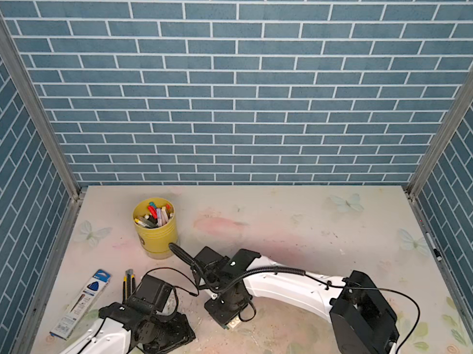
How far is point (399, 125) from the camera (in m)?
1.077
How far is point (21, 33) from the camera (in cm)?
86.9
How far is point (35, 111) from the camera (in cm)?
99.8
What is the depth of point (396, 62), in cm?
93.1
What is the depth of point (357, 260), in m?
1.053
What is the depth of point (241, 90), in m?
0.984
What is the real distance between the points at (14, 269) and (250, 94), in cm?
78.3
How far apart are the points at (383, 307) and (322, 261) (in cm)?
49.2
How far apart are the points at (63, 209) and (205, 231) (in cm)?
50.9
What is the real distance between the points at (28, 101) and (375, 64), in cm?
93.7
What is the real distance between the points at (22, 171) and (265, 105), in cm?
70.2
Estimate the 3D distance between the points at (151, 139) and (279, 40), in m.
0.471
